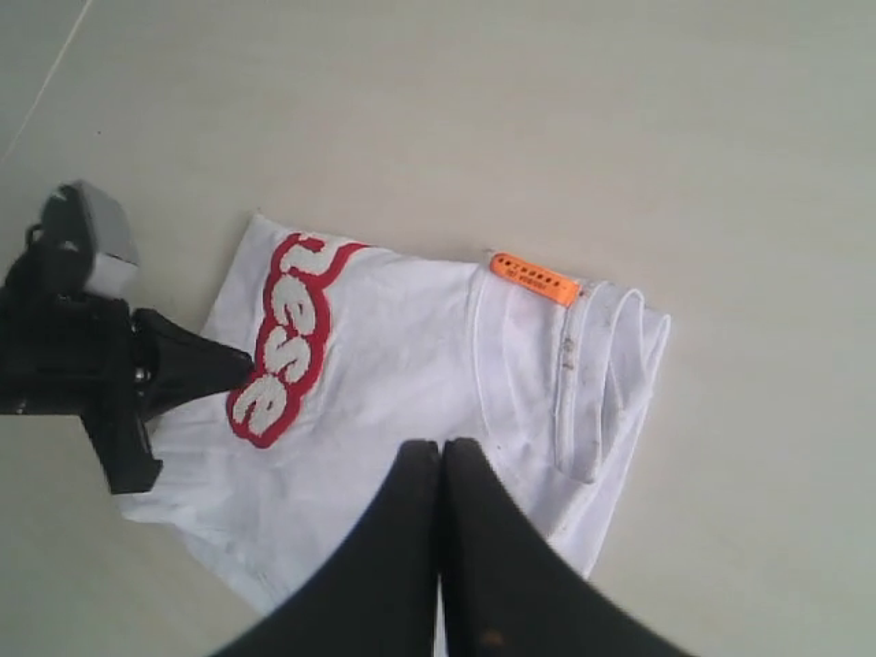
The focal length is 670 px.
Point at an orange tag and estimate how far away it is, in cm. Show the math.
Position in the image: (534, 279)
Edges: (488, 257), (577, 297)
Apparent size = sqrt((577 - 488)^2 + (297 - 257)^2) = 98 px
Real size: about 6.1 cm
Depth = focal length * real size / apparent size = 670 * 6.1 / 98 = 41.7 cm
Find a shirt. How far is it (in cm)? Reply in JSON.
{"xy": [409, 370], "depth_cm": 43.3}
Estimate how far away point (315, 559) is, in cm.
42.3
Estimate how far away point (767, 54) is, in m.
0.388
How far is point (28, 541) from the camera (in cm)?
57.3
